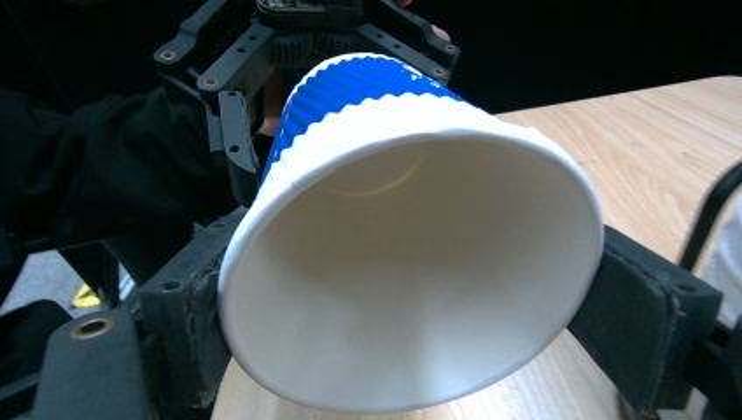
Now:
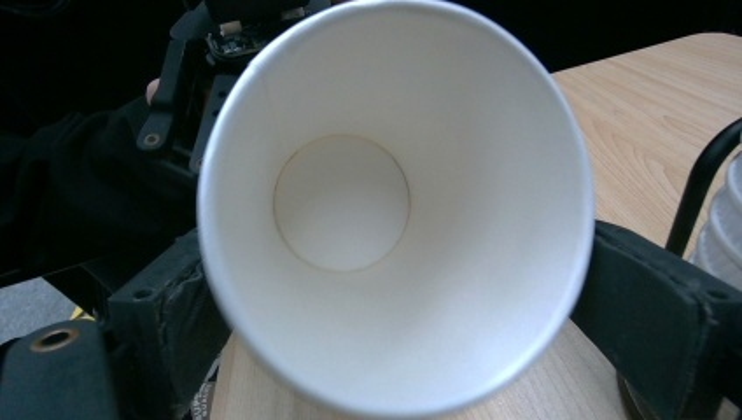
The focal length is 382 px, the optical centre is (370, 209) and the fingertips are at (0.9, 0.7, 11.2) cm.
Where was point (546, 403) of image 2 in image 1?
[545, 414]
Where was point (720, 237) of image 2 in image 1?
[727, 263]
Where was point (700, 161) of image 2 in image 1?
[712, 195]
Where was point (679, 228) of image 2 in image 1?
[686, 255]
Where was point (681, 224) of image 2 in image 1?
[688, 252]
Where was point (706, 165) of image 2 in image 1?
[718, 195]
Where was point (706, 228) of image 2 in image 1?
[715, 255]
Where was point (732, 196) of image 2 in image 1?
[739, 226]
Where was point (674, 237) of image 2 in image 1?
[682, 262]
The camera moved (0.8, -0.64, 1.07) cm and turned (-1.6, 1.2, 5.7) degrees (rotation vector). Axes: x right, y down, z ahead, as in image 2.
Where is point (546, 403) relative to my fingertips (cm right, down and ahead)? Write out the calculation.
Same point in image 1: (545, 414)
Lens distortion: small
With the camera's turn undone = (545, 414) rotated by (1.6, -1.2, -5.7) degrees = (552, 381)
Parallax in y = 381 − 403 = -22 px
Pixels from centre = 381 − 209 = 172 px
Depth = (focal length × move down − pixels from centre × move ahead) / parallax = (382 × (-0.64) − 172 × 1.07) / (-22) = (-244.48 − 184.04) / (-22) = -428.52 / (-22) = 19.5 cm
Right of the camera ≈ 9.1 cm
Down from the camera ≈ 10.0 cm
Offset = (right, down, depth) − fingertips = (9.1, 10.0, 19.5) − (0.9, 0.7, 11.2) = (8.2, 9.3, 8.3) cm
Would closing now pinch that exact spot? no
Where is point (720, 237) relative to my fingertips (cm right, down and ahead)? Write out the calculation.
Same point in image 1: (727, 263)
Lens distortion: small
With the camera's turn undone = (727, 263) rotated by (1.6, -1.2, -5.7) degrees = (715, 217)
Parallax in y = 217 − 237 = -20 px
Pixels from centre = 217 − 209 = 8 px
Depth = (focal length × move down − pixels from centre × move ahead) / parallax = (382 × (-0.64) − 8 × 1.07) / (-20) = (-244.48 − 8.56) / (-20) = -253.04 / (-20) = 12.7 cm
Right of the camera ≈ 11.8 cm
Down from the camera ≈ 0.9 cm
Offset = (right, down, depth) − fingertips = (11.8, 0.9, 12.7) − (0.9, 0.7, 11.2) = (10.9, 0.2, 1.5) cm
Would closing now pinch that exact spot? no
